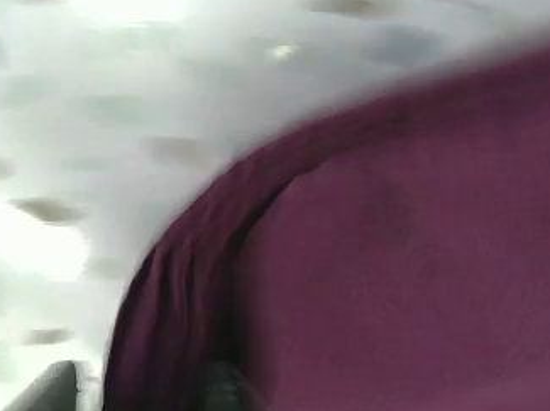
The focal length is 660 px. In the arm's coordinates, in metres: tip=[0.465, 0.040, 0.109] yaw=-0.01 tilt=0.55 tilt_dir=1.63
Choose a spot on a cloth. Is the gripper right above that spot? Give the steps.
Cloth: pixel (452, 279)
Going straight down, the gripper lands at: (161, 264)
Error right in the picture ≈ 0.094 m
Error up in the picture ≈ 0.000 m
Picture right, in the arm's axes = (cos(yaw), sin(yaw)) = (cos(-0.01), sin(-0.01)) = (1.000, -0.010)
Picture up, in the arm's axes = (-sin(yaw), cos(yaw)) = (0.010, 1.000)
Move = error right × picture right + error up × picture up = 0.094 × (1.000, -0.010) + 0.000 × (0.010, 1.000) = (0.094, -0.001) m
Target = tip + move = (0.465, 0.040) + (0.094, -0.001) = (0.559, 0.039) m
Length of the move = √(0.094² + (-0.001)²) = 0.094 m
Lined up (within 0.02 m)? 0.094 ≥ 0.02, so no
